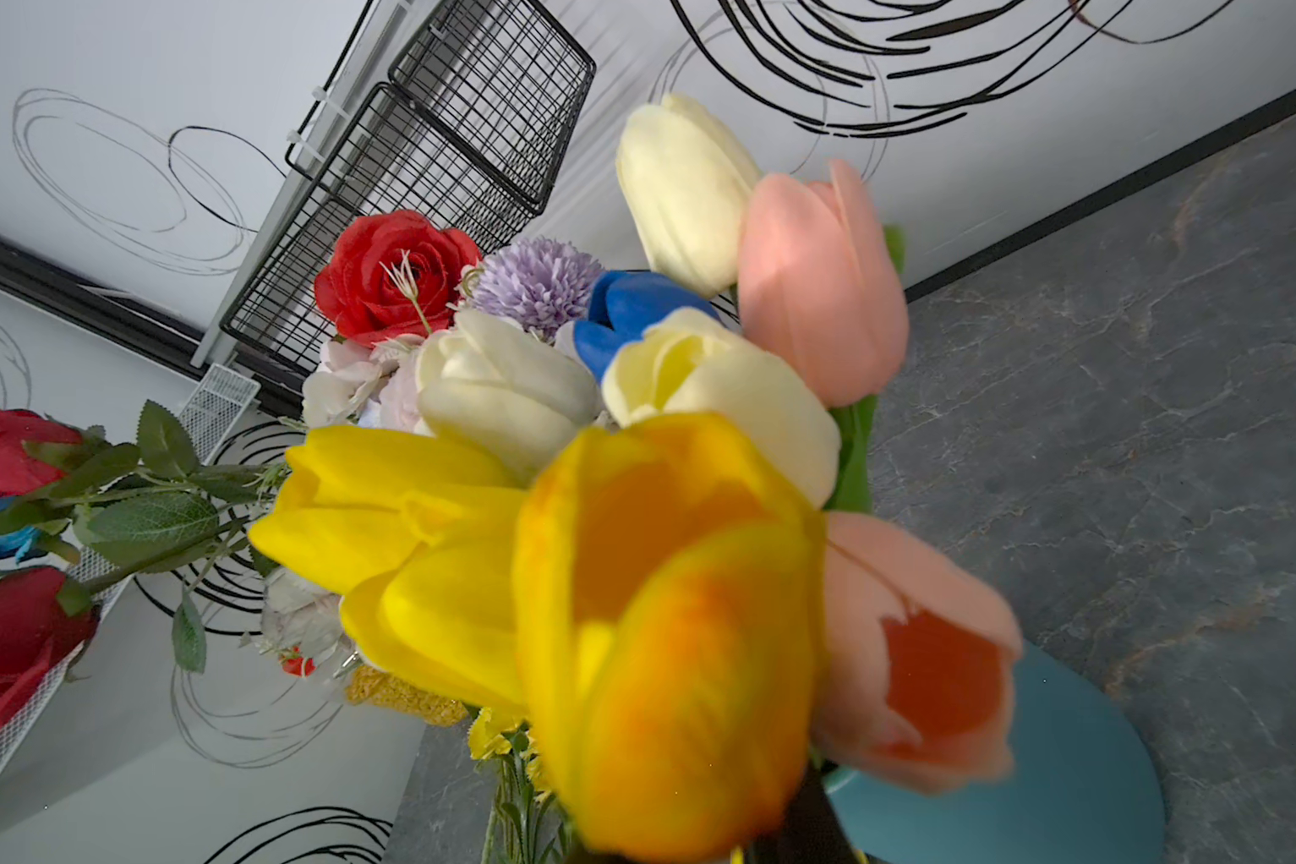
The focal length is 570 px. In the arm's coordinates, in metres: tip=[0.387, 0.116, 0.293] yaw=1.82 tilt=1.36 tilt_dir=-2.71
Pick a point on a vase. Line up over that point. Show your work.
Vase: pixel (1072, 821)
Spot straight below the gripper: (1049, 858)
Gap right in the image ≈ 0.007 m
Gap up in the image ≈ 0.011 m
Image right, in the arm's axes = (cos(yaw), sin(yaw)) = (cos(1.82), sin(1.82)) = (-0.247, 0.969)
Image up, in the arm's axes = (-sin(yaw), cos(yaw)) = (-0.969, -0.247)
Move = gap right * image right + gap up * image up = 0.007 * (-0.247, 0.969) + 0.011 * (-0.969, -0.247) = (-0.012, 0.004) m
Target = tip + move = (0.387, 0.116) + (-0.012, 0.004) = (0.375, 0.120) m
Length of the move = sqrt((-0.012)^2 + 0.004^2) = 0.013 m
Already lined up (within 0.02 m)? 0.013 < 0.02, so yes
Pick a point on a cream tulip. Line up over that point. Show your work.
Cream tulip: pixel (688, 172)
Spot straight below the gripper: (1049, 858)
Gap right in the image ≈ 0.029 m (measured in the arm's xy plane; from this camera angle, the point appears left of the landing spot)
Gap up in the image ≈ 0.076 m
Image right, in the arm's axes = (cos(yaw), sin(yaw)) = (cos(1.82), sin(1.82)) = (-0.247, 0.969)
Image up, in the arm's axes = (-sin(yaw), cos(yaw)) = (-0.969, -0.247)
Move = gap right * image right + gap up * image up = 0.029 * (-0.247, 0.969) + 0.076 * (-0.969, -0.247) = (-0.081, 0.009) m
Target = tip + move = (0.387, 0.116) + (-0.081, 0.009) = (0.306, 0.125) m
Length of the move = sqrt((-0.081)^2 + 0.009^2) = 0.081 m
Already lined up (within 0.02 m)? 0.081 >= 0.02, so no
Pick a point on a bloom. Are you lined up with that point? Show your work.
Bloom: pixel (818, 281)
Spot straight below the gripper: (1049, 858)
Gap right in the image ≈ 0.043 m (measured in the arm's xy plane; from this camera angle, the point appears left of the landing spot)
Gap up in the image ≈ 0.048 m
Image right, in the arm's axes = (cos(yaw), sin(yaw)) = (cos(1.82), sin(1.82)) = (-0.247, 0.969)
Image up, in the arm's axes = (-sin(yaw), cos(yaw)) = (-0.969, -0.247)
Move = gap right * image right + gap up * image up = 0.043 * (-0.247, 0.969) + 0.048 * (-0.969, -0.247) = (-0.057, 0.030) m
Target = tip + move = (0.387, 0.116) + (-0.057, 0.030) = (0.330, 0.146) m
Length of the move = sqrt((-0.057)^2 + 0.030^2) = 0.064 m
Lined up (within 0.02 m)? 0.064 >= 0.02, so no
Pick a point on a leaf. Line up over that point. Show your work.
Leaf: pixel (164, 440)
Spot straight below the gripper: (1049, 858)
Gap right in the image ≈ -0.385 m
Gap up in the image ≈ 0.203 m
Image right, in the arm's axes = (cos(yaw), sin(yaw)) = (cos(1.82), sin(1.82)) = (-0.247, 0.969)
Image up, in the arm's axes = (-sin(yaw), cos(yaw)) = (-0.969, -0.247)
Move = gap right * image right + gap up * image up = -0.385 * (-0.247, 0.969) + 0.203 * (-0.969, -0.247) = (-0.102, -0.423) m
Target = tip + move = (0.387, 0.116) + (-0.102, -0.423) = (0.285, -0.307) m
Length of the move = sqrt((-0.102)^2 + (-0.423)^2) = 0.435 m
Already lined up (within 0.02 m)? 0.435 >= 0.02, so no
